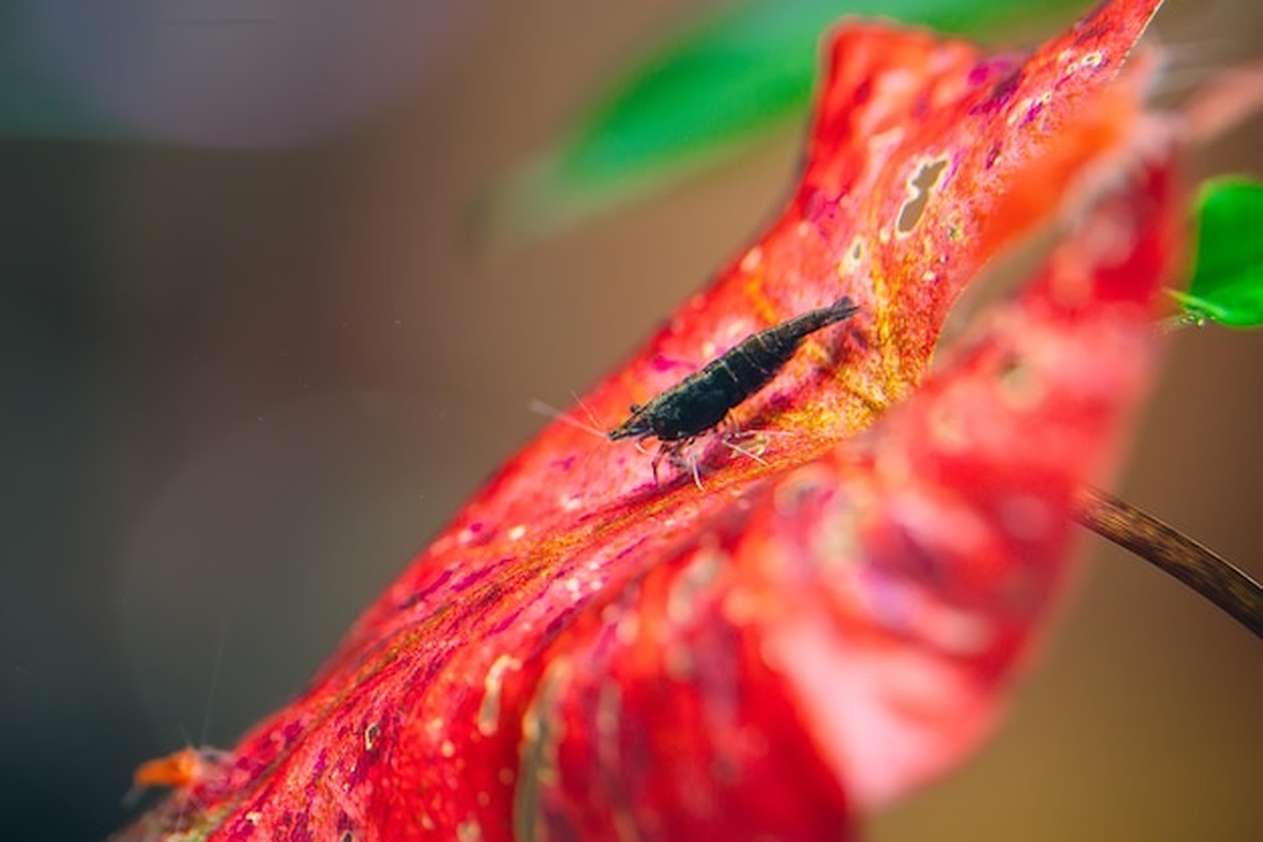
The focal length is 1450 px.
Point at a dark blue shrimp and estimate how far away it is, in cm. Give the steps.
Position in the image: (723, 384)
Edge pixels: (612, 441), (850, 299)
Size in the image = sqrt((850 - 612)^2 + (441 - 299)^2) = 277 px
True size: about 2.1 cm
Distance from the camera = focal length * true size / size in the image = 1450 * 2.1 / 277 = 11.0 cm
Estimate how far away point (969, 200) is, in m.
0.102
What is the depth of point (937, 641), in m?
0.067
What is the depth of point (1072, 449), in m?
0.067
